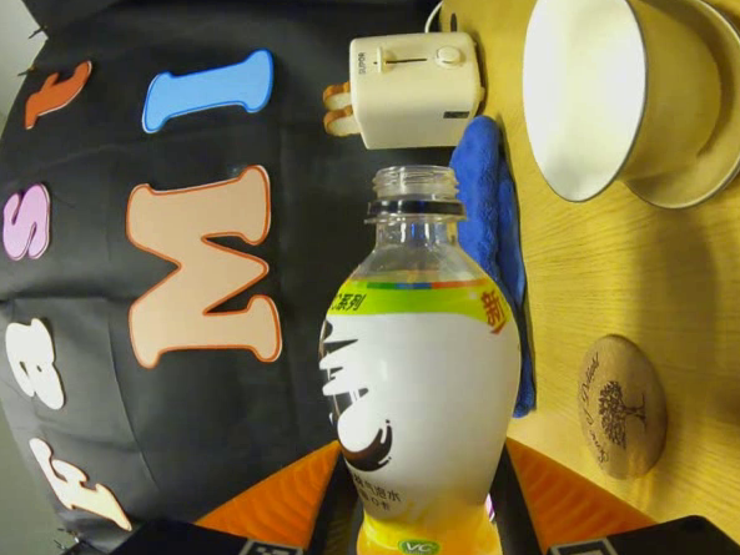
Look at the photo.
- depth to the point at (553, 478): 9.3 cm.
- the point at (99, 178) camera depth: 70.3 cm.
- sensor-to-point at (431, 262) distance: 10.3 cm.
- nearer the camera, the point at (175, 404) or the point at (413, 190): The point at (413, 190).
